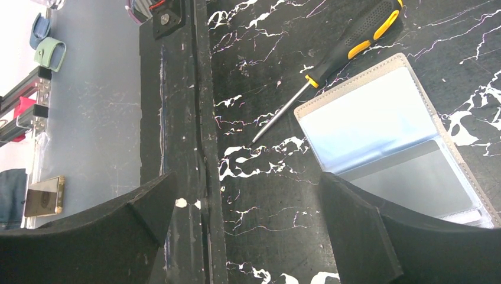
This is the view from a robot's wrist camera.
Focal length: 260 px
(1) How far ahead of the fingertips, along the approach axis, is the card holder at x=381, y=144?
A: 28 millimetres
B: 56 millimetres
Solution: B
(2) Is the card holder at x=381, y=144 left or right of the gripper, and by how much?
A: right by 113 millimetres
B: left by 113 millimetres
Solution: A
